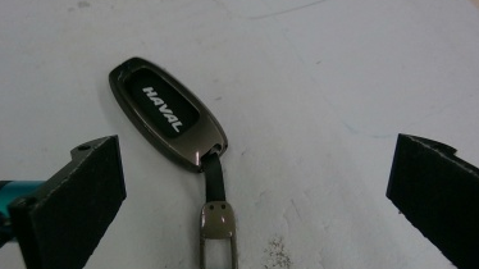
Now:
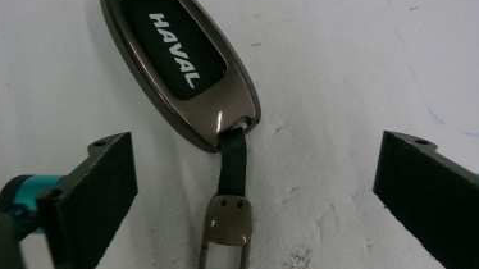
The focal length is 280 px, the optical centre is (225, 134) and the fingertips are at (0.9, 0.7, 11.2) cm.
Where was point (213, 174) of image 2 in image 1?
[200, 189]
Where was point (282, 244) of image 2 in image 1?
[260, 235]
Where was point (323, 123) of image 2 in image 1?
[274, 144]
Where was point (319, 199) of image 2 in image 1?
[281, 198]
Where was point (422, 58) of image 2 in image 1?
[332, 92]
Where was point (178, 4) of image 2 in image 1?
[162, 80]
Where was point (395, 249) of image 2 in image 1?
[345, 227]
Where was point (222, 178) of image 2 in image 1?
[207, 190]
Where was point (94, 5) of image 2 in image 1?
[103, 88]
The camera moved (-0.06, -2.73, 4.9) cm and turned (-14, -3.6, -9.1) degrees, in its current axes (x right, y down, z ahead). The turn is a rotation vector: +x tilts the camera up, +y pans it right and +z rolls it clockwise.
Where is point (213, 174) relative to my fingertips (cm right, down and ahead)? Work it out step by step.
Same point in image 1: (200, 189)
Lens distortion: small
Corrected for the turn = (200, 189) rotated by (14, 3.6, 9.1) degrees = (215, 117)
Parallax in y = 117 - 174 = -57 px
Pixels from centre = 117 - 134 = -17 px
Depth = (focal length * move down - pixels from centre * move ahead) / parallax = (280 * (-2.73) - (-17) * 4.9) / (-57) = (-764.4 - (-83.3)) / (-57) = -681.1 / (-57) = 11.9 cm
Right of the camera = (x - centre x) * depth / focal length = (213 - 225) * 11.9 / 280 = -0.5 cm
Down from the camera = (y - centre y) * depth / focal length = (174 - 134) * 11.9 / 280 = 1.7 cm
Offset = (right, down, depth) - fingertips = (-0.5, 1.7, 11.9) - (0.9, 0.7, 11.2) = (-1.4, 1.0, 0.7) cm
Between the fingers? maybe
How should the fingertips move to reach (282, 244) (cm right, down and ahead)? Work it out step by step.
Same point in image 1: (260, 235)
Lens distortion: small
Corrected for the turn = (260, 235) rotated by (14, 3.6, 9.1) degrees = (265, 169)
Parallax in y = 169 - 244 = -75 px
Pixels from centre = 169 - 134 = 35 px
Depth = (focal length * move down - pixels from centre * move ahead) / parallax = (280 * (-2.73) - 35 * 4.9) / (-75) = (-764.4 - 171.5) / (-75) = -935.9 / (-75) = 12.5 cm
Right of the camera = (x - centre x) * depth / focal length = (282 - 225) * 12.5 / 280 = 2.5 cm
Down from the camera = (y - centre y) * depth / focal length = (244 - 134) * 12.5 / 280 = 4.9 cm
Offset = (right, down, depth) - fingertips = (2.5, 4.9, 12.5) - (0.9, 0.7, 11.2) = (1.6, 4.2, 1.3) cm
Between the fingers? no
